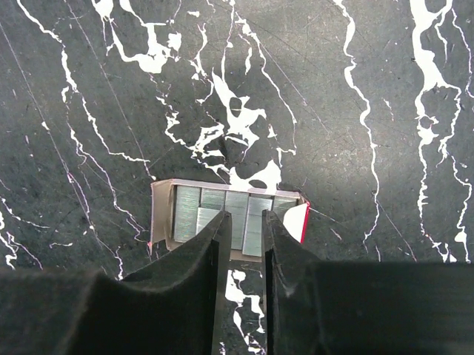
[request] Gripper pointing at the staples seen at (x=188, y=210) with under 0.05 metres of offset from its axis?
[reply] Yes
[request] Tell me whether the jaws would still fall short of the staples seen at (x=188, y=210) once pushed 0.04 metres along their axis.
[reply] No
